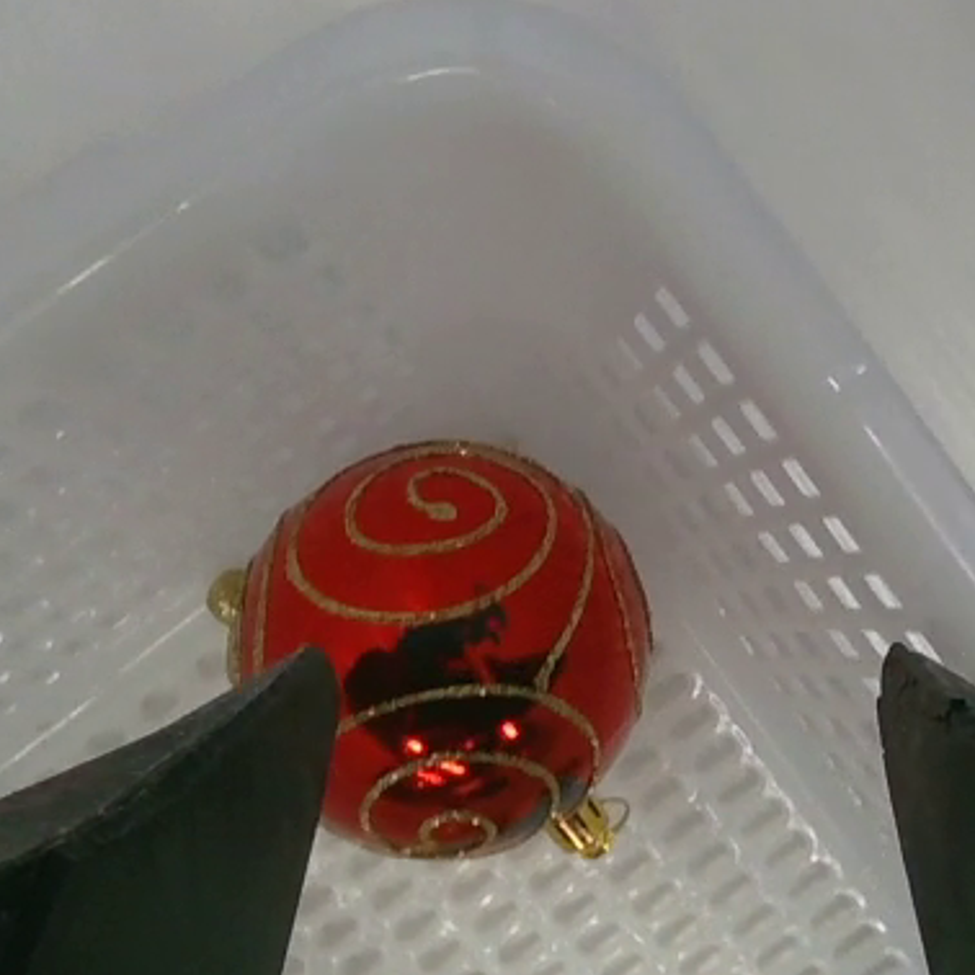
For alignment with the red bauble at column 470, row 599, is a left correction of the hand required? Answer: yes
